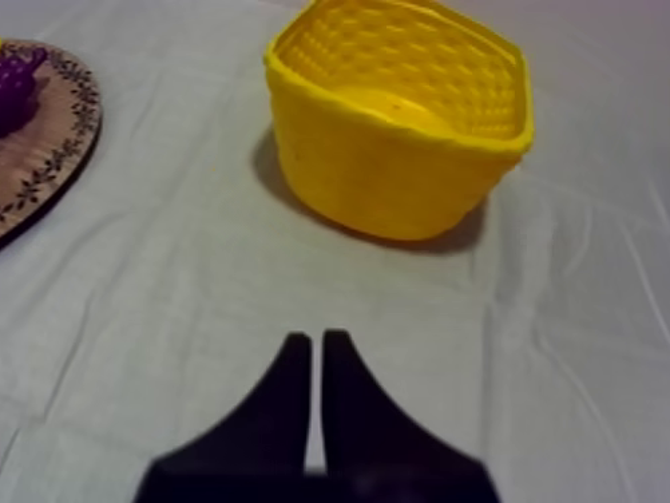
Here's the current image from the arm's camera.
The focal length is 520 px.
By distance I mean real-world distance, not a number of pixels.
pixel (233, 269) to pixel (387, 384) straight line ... 11.8 centimeters
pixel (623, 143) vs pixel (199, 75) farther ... Pixel (623, 143)
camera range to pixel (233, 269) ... 32.2 centimeters
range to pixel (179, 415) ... 25.2 centimeters
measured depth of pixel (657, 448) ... 30.0 centimeters
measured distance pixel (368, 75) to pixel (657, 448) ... 40.7 centimeters
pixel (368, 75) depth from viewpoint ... 47.7 centimeters
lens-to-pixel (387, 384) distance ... 29.2 centimeters
